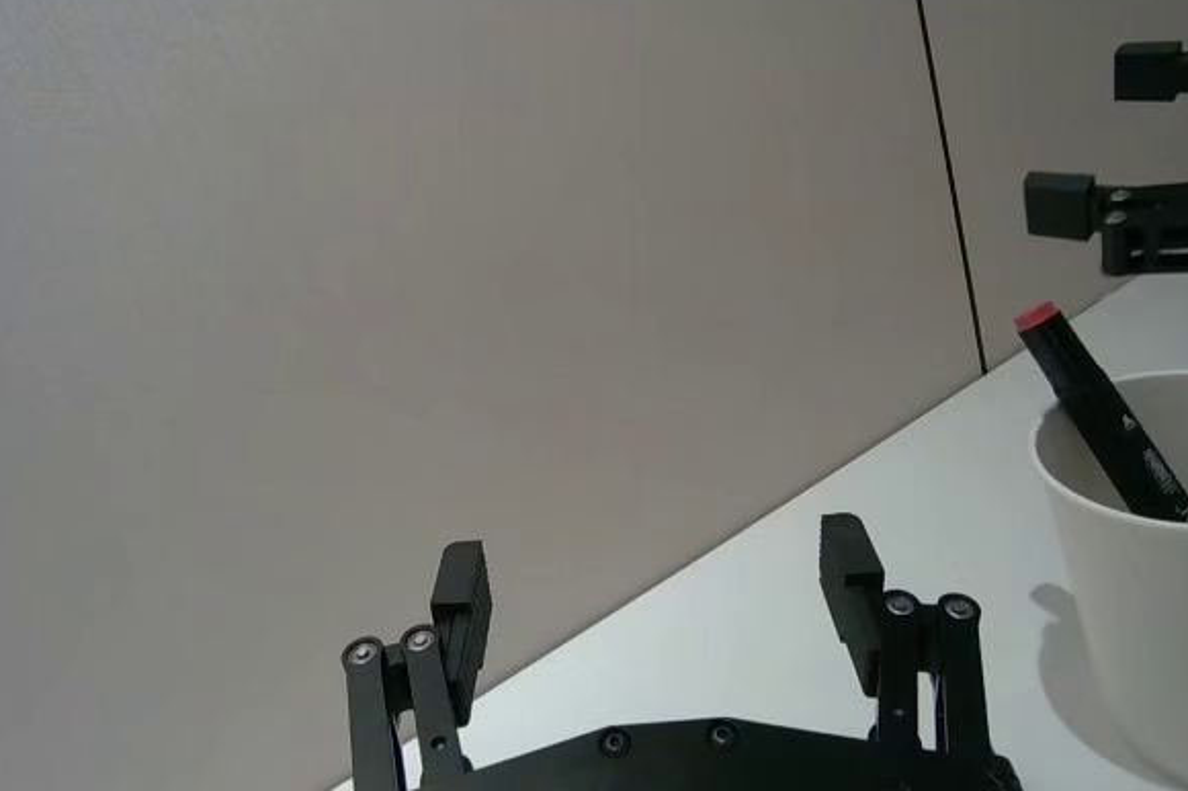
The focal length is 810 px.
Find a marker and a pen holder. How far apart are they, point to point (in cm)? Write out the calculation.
Marker: pixel (1148, 488), depth ≈ 25.5 cm
Pen holder: pixel (1176, 597), depth ≈ 21.9 cm
Offset in the image plane ≈ 2.6 cm
Depth offset = 25.5 - 21.9 = 3.6 cm
Distance = √(offset in the image plane² + depth offset²) = √(2.6² + 3.6²) = 4.4 cm
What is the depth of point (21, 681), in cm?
30.4
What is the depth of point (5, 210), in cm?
28.4
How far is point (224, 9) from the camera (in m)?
0.306
